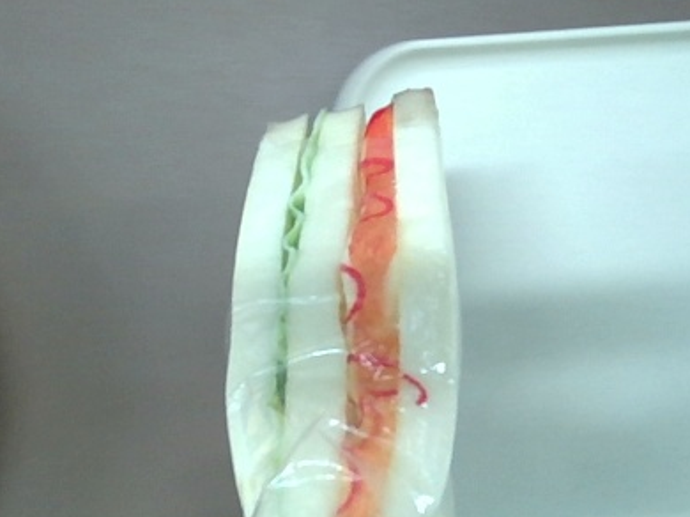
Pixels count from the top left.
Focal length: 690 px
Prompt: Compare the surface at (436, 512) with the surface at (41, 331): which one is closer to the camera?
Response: the surface at (436, 512)

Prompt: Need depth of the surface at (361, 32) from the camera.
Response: 28.2 cm

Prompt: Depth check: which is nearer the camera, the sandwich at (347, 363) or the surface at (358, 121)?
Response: the sandwich at (347, 363)

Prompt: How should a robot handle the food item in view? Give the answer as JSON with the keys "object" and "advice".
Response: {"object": "wrapped sandwich", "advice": "grip it gently so the soft bread isn't squashed and the wrapper isn't torn"}

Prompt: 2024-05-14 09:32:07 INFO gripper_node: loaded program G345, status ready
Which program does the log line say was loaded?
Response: Program G345

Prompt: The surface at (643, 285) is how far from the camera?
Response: 27.4 cm

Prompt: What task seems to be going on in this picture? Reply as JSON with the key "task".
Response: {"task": "moving or placing a wrapped sandwich at a white tray"}

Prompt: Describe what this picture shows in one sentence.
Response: A sandwich with white bread and green and orange-red fillings, wrapped in clear plastic, is seen in front of a white tray on a grey surface.

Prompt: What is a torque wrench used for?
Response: It is used to tighten bolts or nuts to a specific torque.

